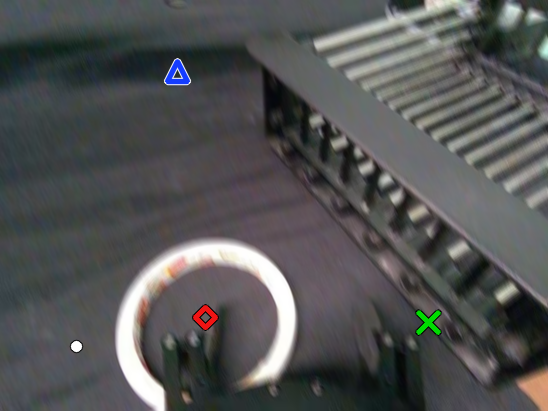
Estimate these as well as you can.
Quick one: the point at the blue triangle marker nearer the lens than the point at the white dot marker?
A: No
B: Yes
A
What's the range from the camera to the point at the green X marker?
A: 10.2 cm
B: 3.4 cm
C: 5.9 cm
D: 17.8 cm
D
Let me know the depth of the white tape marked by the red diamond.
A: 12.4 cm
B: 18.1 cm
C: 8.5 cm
B
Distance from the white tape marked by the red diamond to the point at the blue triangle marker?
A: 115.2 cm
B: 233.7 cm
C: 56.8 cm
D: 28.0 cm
D
